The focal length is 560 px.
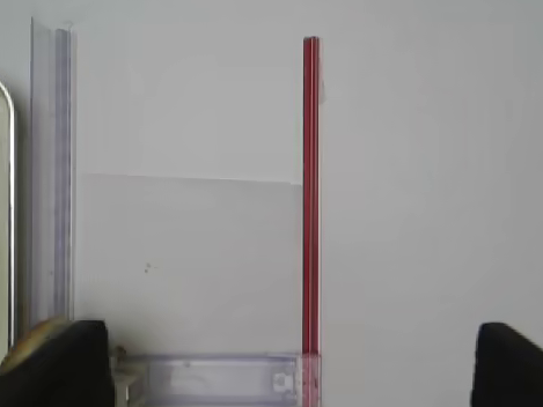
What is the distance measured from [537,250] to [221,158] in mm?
218

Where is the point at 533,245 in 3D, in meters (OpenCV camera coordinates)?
(0.174, 0.028, 0.370)

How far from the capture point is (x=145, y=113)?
380 millimetres

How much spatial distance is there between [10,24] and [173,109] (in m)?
0.119

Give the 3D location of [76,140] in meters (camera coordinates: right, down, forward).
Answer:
(-0.128, -0.042, 0.381)

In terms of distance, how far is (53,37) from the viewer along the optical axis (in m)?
0.382

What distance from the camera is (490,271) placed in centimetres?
37.1

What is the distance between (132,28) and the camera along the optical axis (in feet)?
1.250

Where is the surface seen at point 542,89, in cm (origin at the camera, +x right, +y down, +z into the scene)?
(18.0, -7.6, 37.1)

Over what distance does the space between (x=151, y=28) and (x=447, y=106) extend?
0.203m

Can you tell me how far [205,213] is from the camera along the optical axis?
0.378 metres

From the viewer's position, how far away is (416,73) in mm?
374

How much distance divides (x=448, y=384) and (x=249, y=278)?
0.150 meters

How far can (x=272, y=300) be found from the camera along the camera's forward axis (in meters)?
0.375

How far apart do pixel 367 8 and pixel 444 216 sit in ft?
0.484

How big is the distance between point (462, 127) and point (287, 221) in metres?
0.132

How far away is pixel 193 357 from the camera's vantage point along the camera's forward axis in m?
0.376

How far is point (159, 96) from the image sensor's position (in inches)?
14.96
